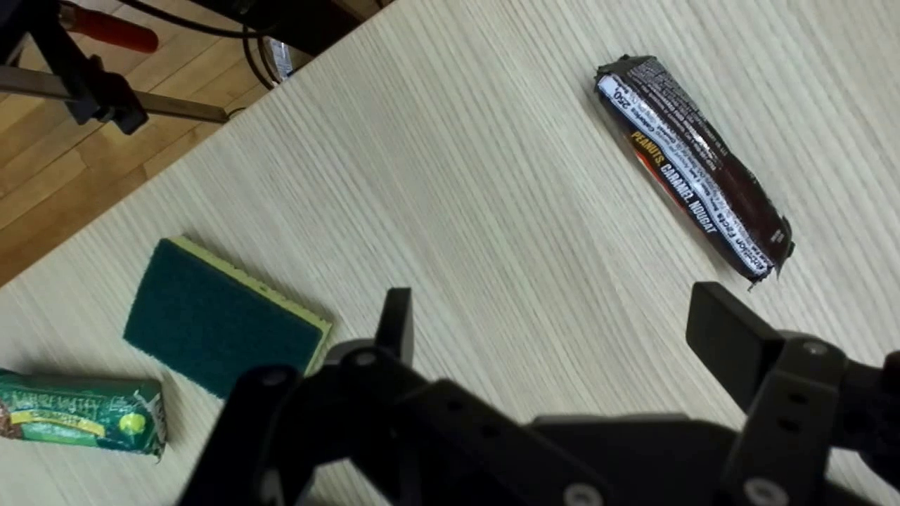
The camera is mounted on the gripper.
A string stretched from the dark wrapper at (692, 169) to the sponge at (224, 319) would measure 25.7 centimeters.
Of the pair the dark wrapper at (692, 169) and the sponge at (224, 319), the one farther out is the sponge.
